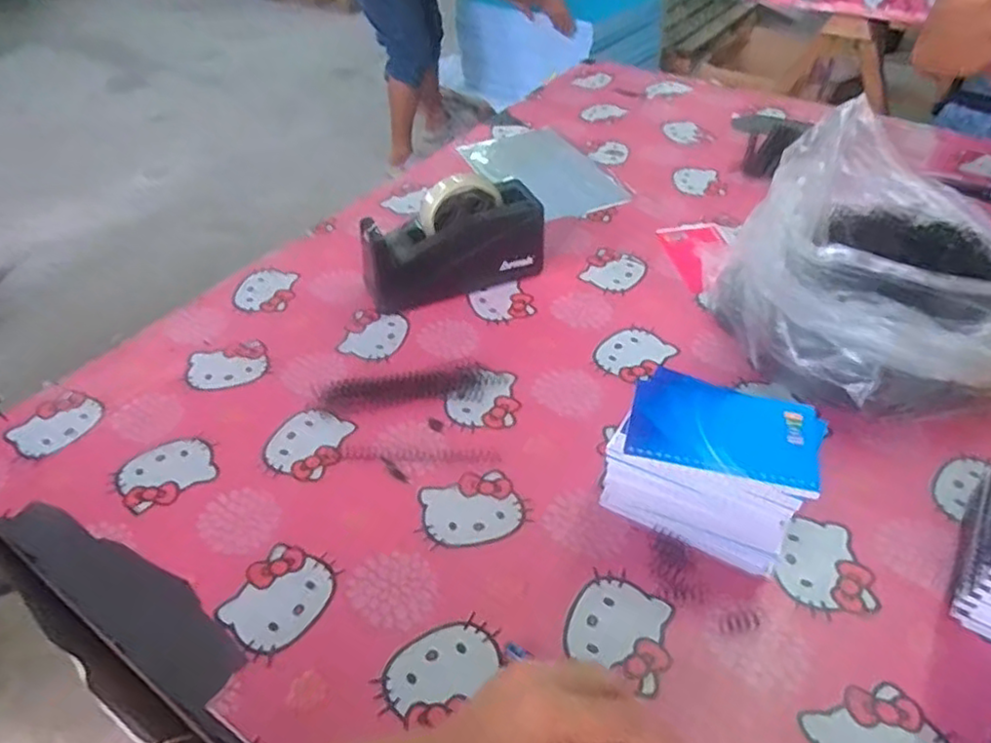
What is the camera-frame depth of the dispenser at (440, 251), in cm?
74.9
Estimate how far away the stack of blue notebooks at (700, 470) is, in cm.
51.2
